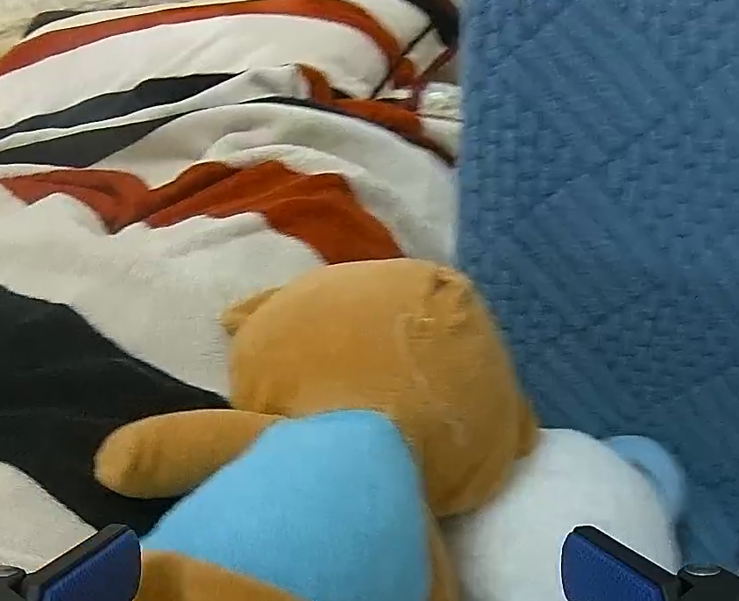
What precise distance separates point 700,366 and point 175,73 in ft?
1.933

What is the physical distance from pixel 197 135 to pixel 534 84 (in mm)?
297

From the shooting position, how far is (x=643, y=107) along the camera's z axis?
282 millimetres

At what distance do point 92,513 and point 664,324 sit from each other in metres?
0.278

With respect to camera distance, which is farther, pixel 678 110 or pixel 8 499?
pixel 678 110

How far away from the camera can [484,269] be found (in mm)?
339

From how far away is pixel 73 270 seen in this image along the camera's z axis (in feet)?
1.014

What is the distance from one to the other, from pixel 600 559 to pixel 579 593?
13 millimetres

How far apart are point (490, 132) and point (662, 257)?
10.4cm

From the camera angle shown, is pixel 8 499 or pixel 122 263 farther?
pixel 122 263

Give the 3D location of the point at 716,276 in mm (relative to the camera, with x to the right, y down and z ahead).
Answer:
(170, -16, 294)

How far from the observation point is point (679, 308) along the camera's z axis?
0.307 metres

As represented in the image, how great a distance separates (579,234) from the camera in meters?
0.317

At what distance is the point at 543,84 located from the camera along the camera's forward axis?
0.974ft

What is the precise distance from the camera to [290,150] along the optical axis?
0.466 metres

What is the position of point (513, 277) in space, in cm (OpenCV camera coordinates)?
(7.4, -1.3, 33.6)

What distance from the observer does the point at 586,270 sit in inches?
12.67

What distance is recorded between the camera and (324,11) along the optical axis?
0.731m

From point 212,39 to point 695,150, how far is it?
57.4 centimetres

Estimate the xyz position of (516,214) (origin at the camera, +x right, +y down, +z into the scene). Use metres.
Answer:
(0.073, -0.044, 0.324)
